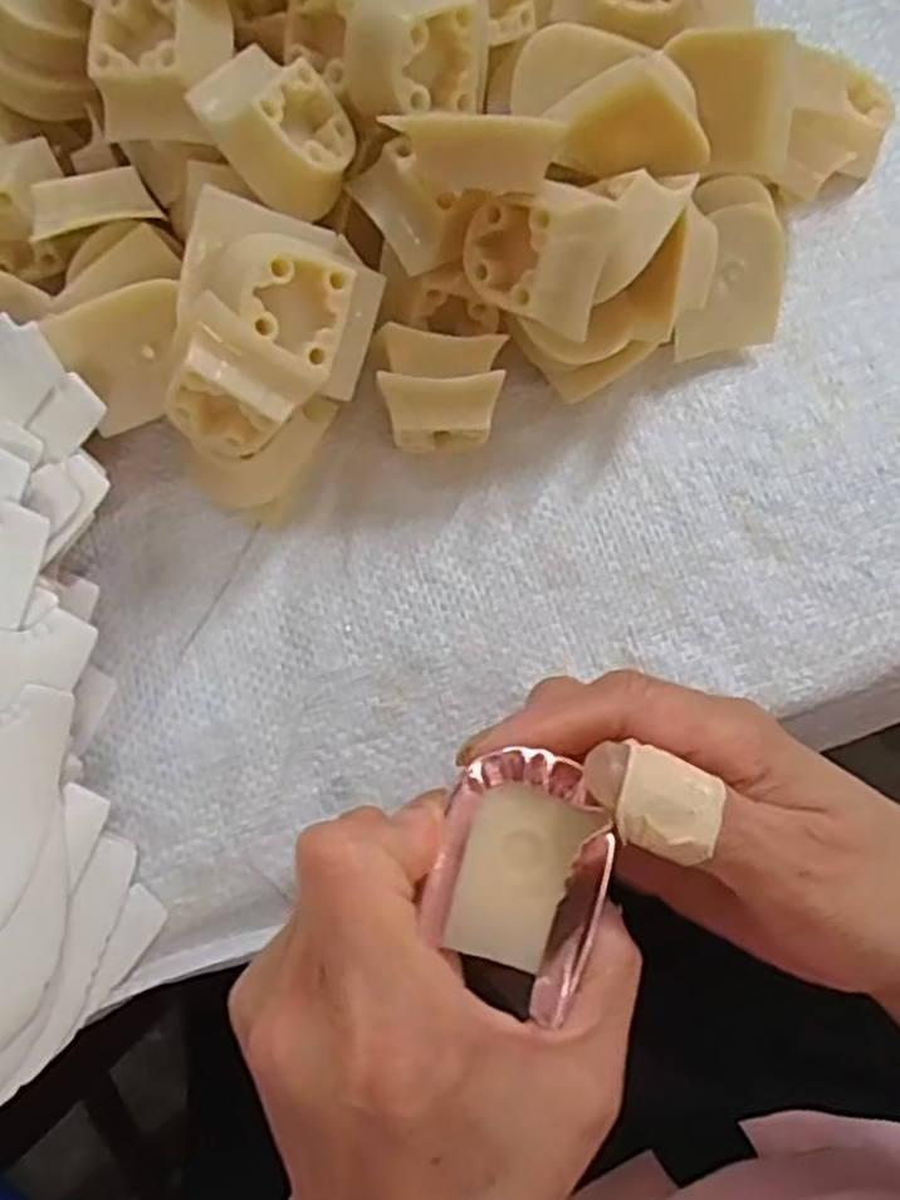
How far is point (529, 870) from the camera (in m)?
0.19
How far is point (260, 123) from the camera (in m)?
0.24
